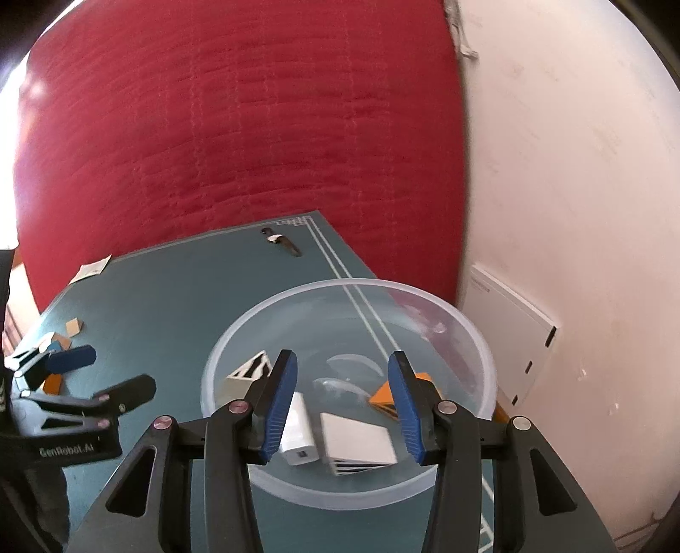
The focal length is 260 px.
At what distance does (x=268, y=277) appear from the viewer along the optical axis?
0.385m

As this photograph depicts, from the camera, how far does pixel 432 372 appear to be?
210mm

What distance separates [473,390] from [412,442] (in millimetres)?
130

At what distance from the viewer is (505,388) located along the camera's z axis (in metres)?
0.716

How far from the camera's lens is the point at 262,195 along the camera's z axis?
639mm

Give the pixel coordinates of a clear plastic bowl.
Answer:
(340,283)

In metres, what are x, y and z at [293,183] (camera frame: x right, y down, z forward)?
(-0.122, -0.274, 0.644)

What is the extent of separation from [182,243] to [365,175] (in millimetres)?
525

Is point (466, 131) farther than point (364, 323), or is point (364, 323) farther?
point (466, 131)

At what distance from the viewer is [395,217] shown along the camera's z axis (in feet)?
2.469

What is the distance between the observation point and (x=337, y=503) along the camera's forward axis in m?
0.098

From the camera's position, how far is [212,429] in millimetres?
61

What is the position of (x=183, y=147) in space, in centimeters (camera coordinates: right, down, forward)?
(-40.8, -36.4, 52.0)

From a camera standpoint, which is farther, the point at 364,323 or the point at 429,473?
the point at 364,323

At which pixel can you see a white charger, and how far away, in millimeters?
(298, 443), 135 millimeters

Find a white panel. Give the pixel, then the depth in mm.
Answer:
(510, 332), 687 mm

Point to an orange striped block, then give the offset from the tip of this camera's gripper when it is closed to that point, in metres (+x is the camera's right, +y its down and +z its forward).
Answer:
(383,396), offset (0.032, 0.047, 0.057)

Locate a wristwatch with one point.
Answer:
[281, 243]

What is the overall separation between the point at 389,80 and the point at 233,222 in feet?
1.957

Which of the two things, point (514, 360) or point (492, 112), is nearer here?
point (492, 112)

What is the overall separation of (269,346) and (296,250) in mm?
231

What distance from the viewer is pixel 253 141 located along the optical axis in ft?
1.863
